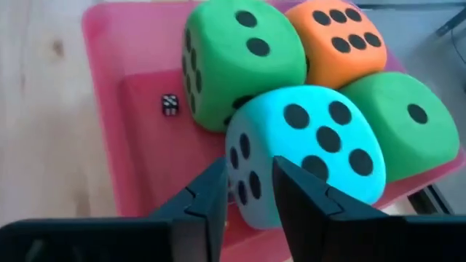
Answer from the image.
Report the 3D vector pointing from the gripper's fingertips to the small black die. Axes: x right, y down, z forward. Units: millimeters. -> (-61, -41, 89)
